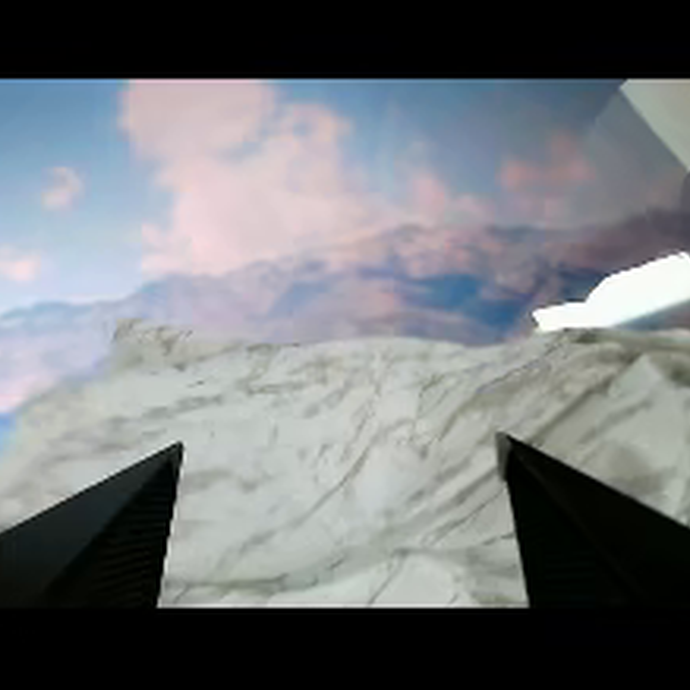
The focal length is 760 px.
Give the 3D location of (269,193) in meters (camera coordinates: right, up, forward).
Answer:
(-0.059, 0.118, 0.591)

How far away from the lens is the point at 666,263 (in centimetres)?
70.9

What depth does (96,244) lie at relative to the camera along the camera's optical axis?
0.52 metres

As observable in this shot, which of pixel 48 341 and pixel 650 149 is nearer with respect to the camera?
pixel 48 341

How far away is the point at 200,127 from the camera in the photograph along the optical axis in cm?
59.9

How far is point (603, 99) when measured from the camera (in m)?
0.79

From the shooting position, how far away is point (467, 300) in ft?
2.00

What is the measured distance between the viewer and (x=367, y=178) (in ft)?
2.08

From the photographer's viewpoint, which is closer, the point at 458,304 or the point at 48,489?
the point at 48,489

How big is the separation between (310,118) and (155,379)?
0.925ft

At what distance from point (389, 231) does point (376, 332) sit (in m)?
0.10

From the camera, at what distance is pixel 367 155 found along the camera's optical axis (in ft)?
2.12

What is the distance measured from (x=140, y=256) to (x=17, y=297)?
0.286ft

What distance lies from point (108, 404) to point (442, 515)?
0.742 ft

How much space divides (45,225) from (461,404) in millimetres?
313

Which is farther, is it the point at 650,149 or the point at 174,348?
the point at 650,149

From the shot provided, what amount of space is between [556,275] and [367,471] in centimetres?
26.9

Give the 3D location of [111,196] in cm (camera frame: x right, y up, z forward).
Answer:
(-16.7, 10.7, 54.0)

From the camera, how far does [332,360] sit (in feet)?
1.75

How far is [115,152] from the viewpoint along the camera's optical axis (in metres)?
0.56

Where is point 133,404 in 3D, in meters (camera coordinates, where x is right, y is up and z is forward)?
(-0.133, -0.038, 0.475)
